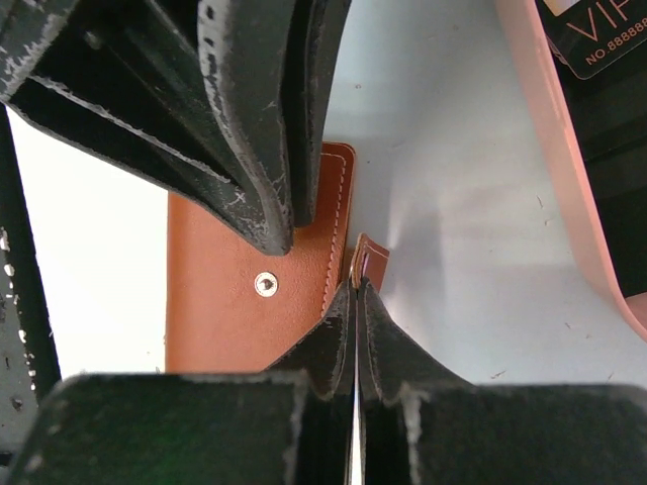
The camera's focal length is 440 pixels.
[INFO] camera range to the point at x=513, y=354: 0.17 metres
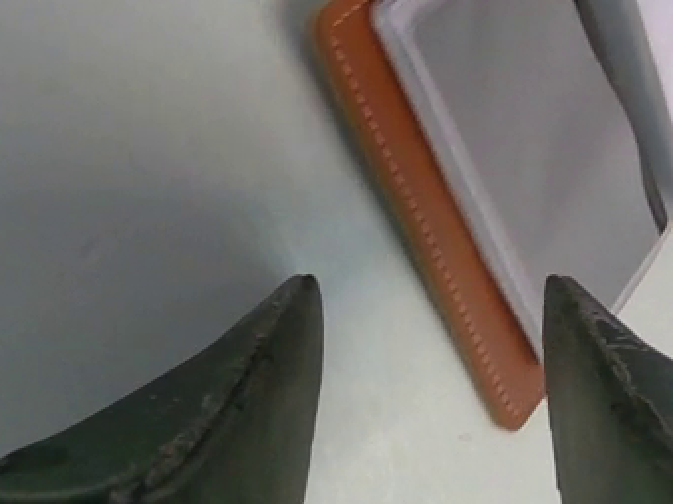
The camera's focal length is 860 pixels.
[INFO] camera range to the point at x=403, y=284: 0.17 metres
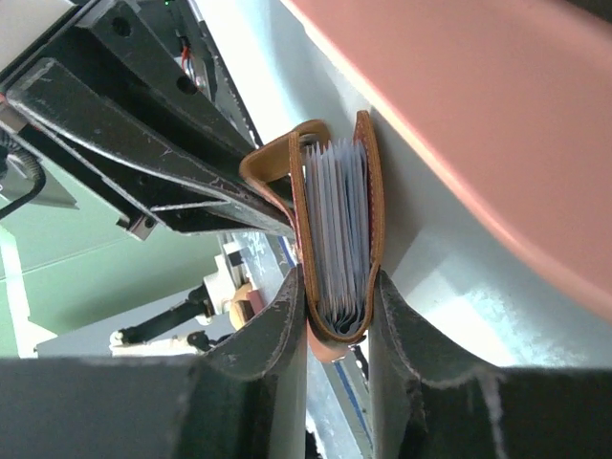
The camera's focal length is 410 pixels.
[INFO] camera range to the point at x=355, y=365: 0.29 metres
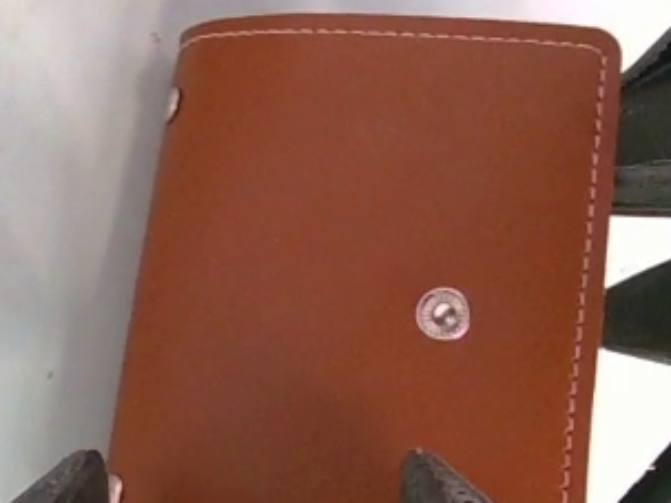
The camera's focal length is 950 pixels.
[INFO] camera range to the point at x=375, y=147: 0.17 metres
